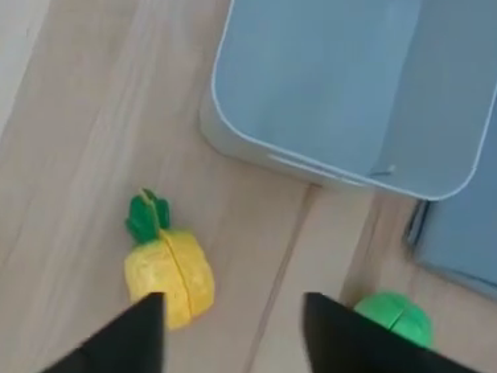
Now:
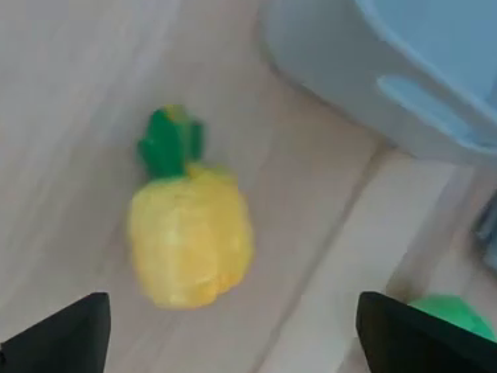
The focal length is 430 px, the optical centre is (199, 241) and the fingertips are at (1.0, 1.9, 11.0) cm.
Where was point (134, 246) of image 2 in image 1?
[130, 293]
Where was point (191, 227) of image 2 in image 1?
[165, 273]
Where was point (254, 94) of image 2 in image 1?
[204, 170]
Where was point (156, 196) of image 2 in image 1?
[139, 256]
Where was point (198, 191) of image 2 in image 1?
[167, 247]
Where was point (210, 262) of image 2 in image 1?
[181, 295]
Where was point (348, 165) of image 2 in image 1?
[287, 205]
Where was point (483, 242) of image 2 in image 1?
[412, 246]
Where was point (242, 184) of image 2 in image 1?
[202, 235]
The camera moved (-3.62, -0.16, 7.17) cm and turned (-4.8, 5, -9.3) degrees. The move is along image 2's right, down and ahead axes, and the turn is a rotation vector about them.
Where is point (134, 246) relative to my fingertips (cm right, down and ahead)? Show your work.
Match in image 1: (130, 293)
Lens distortion: small
Corrected for the turn = (130, 293) rotated by (4.8, -5, 9.3) degrees = (87, 242)
Parallax in x = 87 − 134 = -47 px
Pixels from centre = 87 − 199 = -112 px
Depth = (focal length × move right − pixels from centre × move ahead) ÷ parallax = (430 × (-3.62) − (-112) × 7.17) ÷ (-47) = (-1556.6 − (-803.04)) ÷ (-47) = -753.56 ÷ (-47) = 16.0 cm
Right of the camera = (x − centre x) × depth ÷ focal length = (134 − 199) × 16.0 ÷ 430 = -2.4 cm
Down from the camera = (y − centre y) × depth ÷ focal length = (246 − 241) × 16.0 ÷ 430 = 0.2 cm
From the fingertips = (right, down, depth) − fingertips = (-2.4, 0.2, 16.0) − (1.0, 1.9, 11.0) = (-3.4, -1.7, 5.0) cm
Between the fingers? no
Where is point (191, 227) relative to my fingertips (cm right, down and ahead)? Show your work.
Match in image 1: (165, 273)
Lens distortion: small
Corrected for the turn = (165, 273) rotated by (4.8, -5, 9.3) degrees = (125, 228)
Parallax in x = 125 − 191 = -66 px
Pixels from centre = 125 − 199 = -74 px
Depth = (focal length × move right − pixels from centre × move ahead) ÷ parallax = (430 × (-3.62) − (-74) × 7.17) ÷ (-66) = (-1556.6 − (-530.58)) ÷ (-66) = -1026.02 ÷ (-66) = 15.5 cm
Right of the camera = (x − centre x) × depth ÷ focal length = (191 − 199) × 15.5 ÷ 430 = -0.3 cm
Down from the camera = (y − centre y) × depth ÷ focal length = (227 − 241) × 15.5 ÷ 430 = -0.5 cm
From the fingertips = (right, down, depth) − fingertips = (-0.3, -0.5, 15.5) − (1.0, 1.9, 11.0) = (-1.3, -2.4, 4.5) cm
Between the fingers? no
